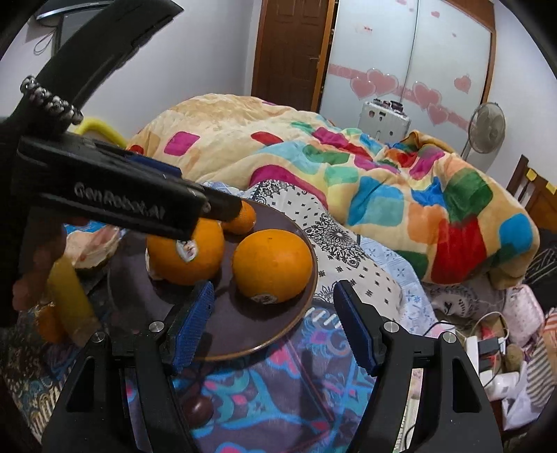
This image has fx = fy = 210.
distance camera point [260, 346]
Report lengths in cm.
12.5 centimeters
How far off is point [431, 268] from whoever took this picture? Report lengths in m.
0.339 meters
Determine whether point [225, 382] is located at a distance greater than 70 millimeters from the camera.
Yep
